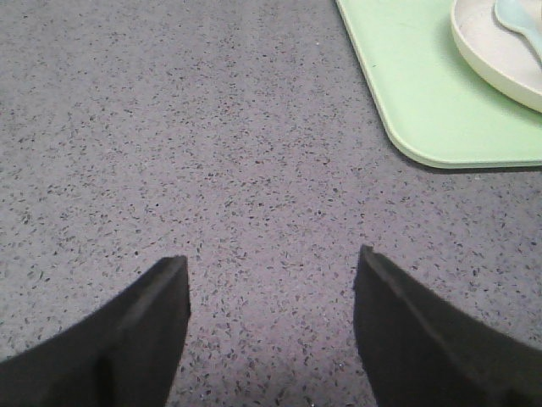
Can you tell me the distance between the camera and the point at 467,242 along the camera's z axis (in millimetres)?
242

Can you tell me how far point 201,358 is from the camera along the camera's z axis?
0.625 ft

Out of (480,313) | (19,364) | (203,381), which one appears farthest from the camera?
(480,313)

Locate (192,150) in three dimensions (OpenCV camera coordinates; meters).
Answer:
(-0.052, -0.022, 0.271)

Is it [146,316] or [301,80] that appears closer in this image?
[146,316]

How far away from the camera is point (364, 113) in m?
0.308

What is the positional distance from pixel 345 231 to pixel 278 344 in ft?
0.248

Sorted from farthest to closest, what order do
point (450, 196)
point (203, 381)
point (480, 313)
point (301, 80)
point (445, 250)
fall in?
point (301, 80) → point (450, 196) → point (445, 250) → point (480, 313) → point (203, 381)

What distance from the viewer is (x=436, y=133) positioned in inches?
11.68

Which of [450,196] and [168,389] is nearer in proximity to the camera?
[168,389]

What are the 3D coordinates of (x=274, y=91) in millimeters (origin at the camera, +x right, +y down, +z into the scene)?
(2, -70, 316)

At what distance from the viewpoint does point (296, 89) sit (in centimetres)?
32.0

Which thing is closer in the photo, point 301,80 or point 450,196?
point 450,196

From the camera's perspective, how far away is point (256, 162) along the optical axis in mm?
269

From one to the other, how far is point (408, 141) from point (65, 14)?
1.001 ft

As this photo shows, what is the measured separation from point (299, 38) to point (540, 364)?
337 mm

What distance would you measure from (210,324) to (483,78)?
0.892 ft

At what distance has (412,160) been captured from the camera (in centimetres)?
28.0

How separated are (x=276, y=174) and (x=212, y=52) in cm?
13.8

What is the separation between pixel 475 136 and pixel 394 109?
0.059 metres

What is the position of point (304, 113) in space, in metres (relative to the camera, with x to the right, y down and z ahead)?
(0.024, -0.052, 0.303)

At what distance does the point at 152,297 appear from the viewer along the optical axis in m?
0.091

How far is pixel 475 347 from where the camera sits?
0.071 metres
